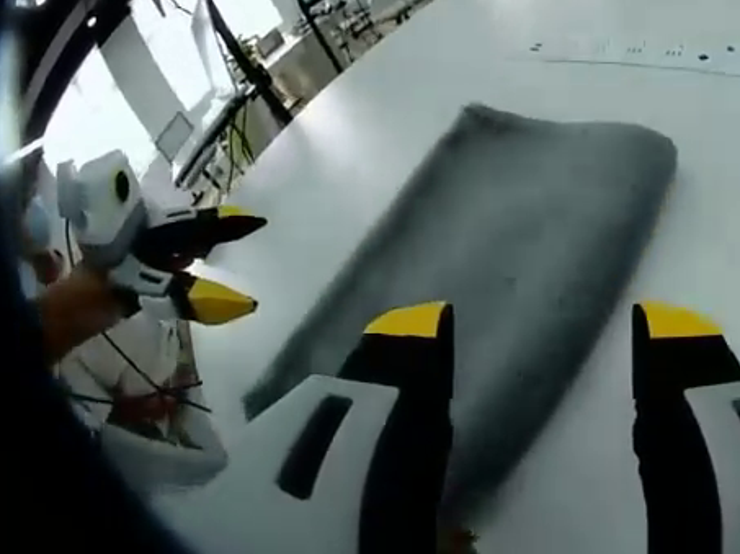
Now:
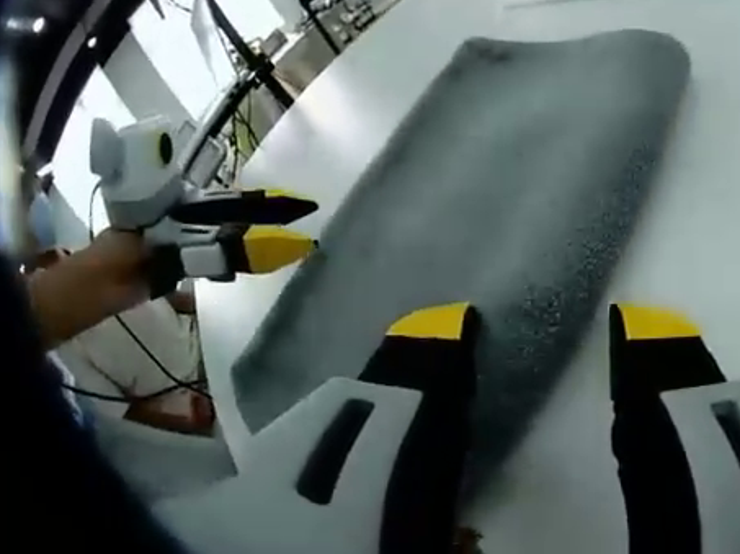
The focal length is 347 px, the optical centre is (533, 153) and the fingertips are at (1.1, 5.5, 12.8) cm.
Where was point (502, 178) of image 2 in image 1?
[493, 264]
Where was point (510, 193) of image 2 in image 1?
[500, 280]
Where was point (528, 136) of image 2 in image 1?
[522, 223]
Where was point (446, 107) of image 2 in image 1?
[445, 177]
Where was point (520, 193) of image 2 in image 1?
[508, 282]
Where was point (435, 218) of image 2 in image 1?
[432, 287]
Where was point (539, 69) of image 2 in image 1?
[537, 148]
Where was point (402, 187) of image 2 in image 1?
[404, 257]
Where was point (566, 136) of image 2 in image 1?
[557, 229]
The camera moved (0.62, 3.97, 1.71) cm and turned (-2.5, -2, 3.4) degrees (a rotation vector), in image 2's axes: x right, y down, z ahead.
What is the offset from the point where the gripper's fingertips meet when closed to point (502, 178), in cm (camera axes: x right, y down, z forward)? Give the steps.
Same point in image 1: (493, 264)
Lens distortion: small
With the camera's turn undone = (493, 264) rotated by (2.5, 2, -3.4) degrees = (512, 249)
Parallax in y = 249 - 178 = 71 px
Pixels from centre = 249 - 153 = 96 px
Depth = (focal length * move down - pixels from centre * move ahead) / parallax = (347 * 3.97 - 96 * 1.71) / 71 = (1377.59 - 164.16) / 71 = 1213.43 / 71 = 17.1 cm
Right of the camera = (x - centre x) * depth / focal length = (502 - 533) * 17.1 / 347 = -1.5 cm
Down from the camera = (y - centre y) * depth / focal length = (178 - 153) * 17.1 / 347 = 1.2 cm
From the fingertips = (right, down, depth) - fingertips = (-1.5, 1.2, 17.1) - (1.1, 5.5, 12.8) = (-2.6, -4.3, 4.3) cm
Would the fingertips close on that exact spot? no
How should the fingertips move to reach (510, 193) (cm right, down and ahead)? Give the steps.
Same point in image 1: (500, 280)
Lens distortion: too large to triangulate
Estimated depth: about 16.5 cm
Right of the camera = (x - centre x) * depth / focal length = (510 - 533) * 16.5 / 347 = -1.1 cm
Down from the camera = (y - centre y) * depth / focal length = (193 - 153) * 16.5 / 347 = 1.9 cm
From the fingertips = (right, down, depth) - fingertips = (-1.1, 1.9, 16.5) - (1.1, 5.5, 12.8) = (-2.2, -3.6, 3.7) cm
Would the fingertips close on that exact spot? no
